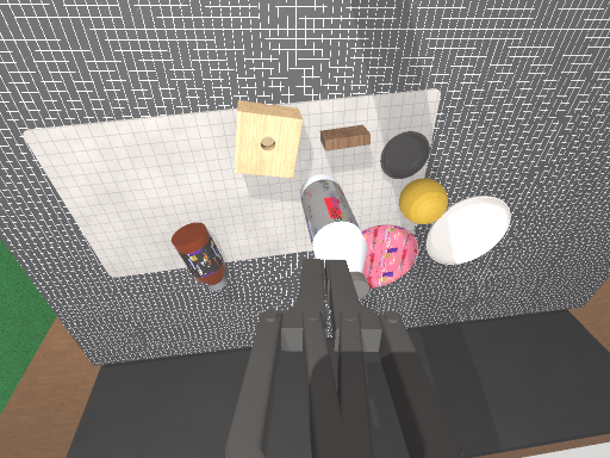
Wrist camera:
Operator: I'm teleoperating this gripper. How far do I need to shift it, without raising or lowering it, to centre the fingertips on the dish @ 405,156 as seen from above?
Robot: Approx. 18.6 cm.
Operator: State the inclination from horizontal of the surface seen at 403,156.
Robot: Approx. 0 deg.
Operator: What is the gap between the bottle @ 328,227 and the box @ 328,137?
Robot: Approx. 5.0 cm.
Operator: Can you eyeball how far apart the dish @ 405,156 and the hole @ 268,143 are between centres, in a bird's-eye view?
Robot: Approx. 19.1 cm.
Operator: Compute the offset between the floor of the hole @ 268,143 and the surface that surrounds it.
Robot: Approx. 1.4 cm.
